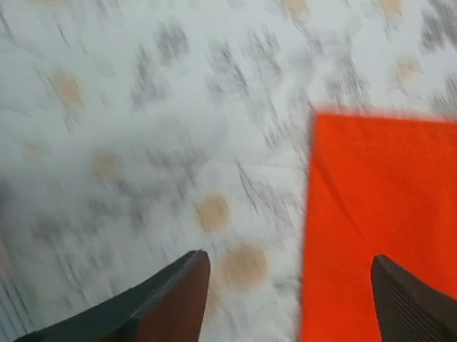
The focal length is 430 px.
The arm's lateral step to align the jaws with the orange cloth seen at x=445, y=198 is 100 mm right.
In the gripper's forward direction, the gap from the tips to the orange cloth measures 98 mm.
